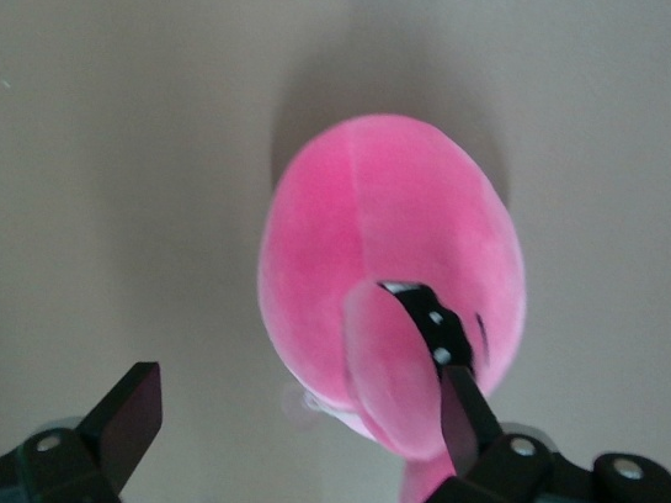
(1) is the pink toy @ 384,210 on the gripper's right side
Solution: Yes
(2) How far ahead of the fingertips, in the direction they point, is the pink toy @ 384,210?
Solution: 42 millimeters
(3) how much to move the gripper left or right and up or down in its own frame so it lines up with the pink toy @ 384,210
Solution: Right by 32 millimeters; up by 61 millimeters
